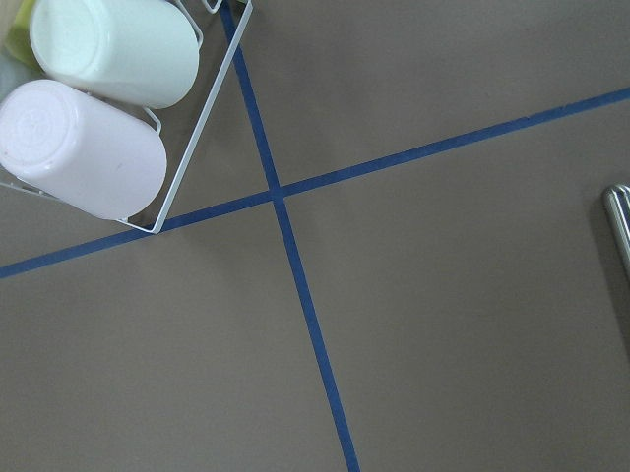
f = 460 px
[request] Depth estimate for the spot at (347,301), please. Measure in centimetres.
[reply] 40.2 cm
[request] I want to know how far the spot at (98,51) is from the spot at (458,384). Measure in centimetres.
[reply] 36.5 cm
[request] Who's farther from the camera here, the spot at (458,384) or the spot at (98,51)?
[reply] the spot at (458,384)
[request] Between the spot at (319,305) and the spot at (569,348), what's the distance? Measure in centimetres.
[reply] 21.9 cm
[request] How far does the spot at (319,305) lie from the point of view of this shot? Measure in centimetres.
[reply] 40.2 cm
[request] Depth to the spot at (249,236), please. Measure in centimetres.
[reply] 40.8 cm
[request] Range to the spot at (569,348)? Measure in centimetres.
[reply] 39.4 cm
